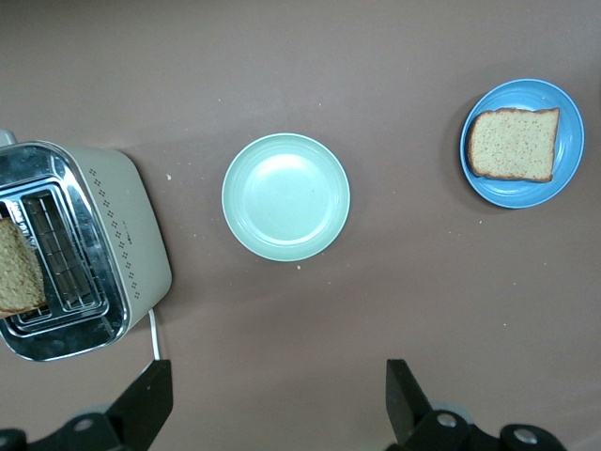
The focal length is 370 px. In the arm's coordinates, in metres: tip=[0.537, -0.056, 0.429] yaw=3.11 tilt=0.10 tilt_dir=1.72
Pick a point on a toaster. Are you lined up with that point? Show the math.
Toaster: at (122, 236)
Spot straight below the gripper: (292, 219)
Offset right in the image ≈ -0.211 m
Offset up in the image ≈ 0.005 m (measured in the arm's xy plane; from this camera angle, the point appears below the landing spot)
Image right, in the arm's axes = (cos(yaw), sin(yaw)) = (cos(3.11), sin(3.11)) = (-1.000, 0.032)
Image up, in the arm's axes = (-sin(yaw), cos(yaw)) = (-0.032, -1.000)
Move = offset right × image right + offset up × image up = -0.211 × (-1.000, 0.032) + 0.005 × (-0.032, -1.000) = (0.211, -0.012) m
Goal = tip + move = (0.537, -0.056) + (0.211, -0.012) = (0.748, -0.068) m
Distance to move = √(0.211² + (-0.012)²) = 0.211 m
Lined up (within 0.02 m)? 0.211 ≥ 0.02, so no
